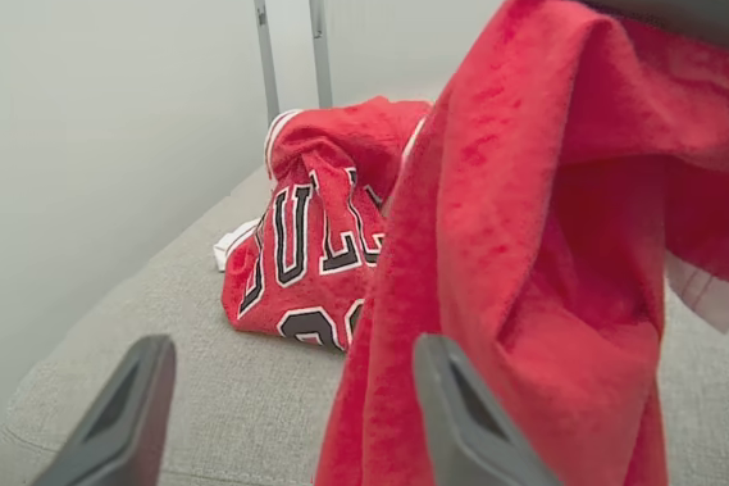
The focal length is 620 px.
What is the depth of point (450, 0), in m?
1.254
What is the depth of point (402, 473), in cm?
16.7
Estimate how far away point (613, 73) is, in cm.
14.5
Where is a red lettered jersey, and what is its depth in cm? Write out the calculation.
Pixel: (338, 148)
Edges: (279, 334), (352, 106)
Apparent span = √((352 − 279)² + (334 − 106)²) = 239 px
Real span ≈ 13.9 cm
Distance from the camera = focal length × real span ÷ apparent span = 620 × 13.9 ÷ 239 = 36.1 cm
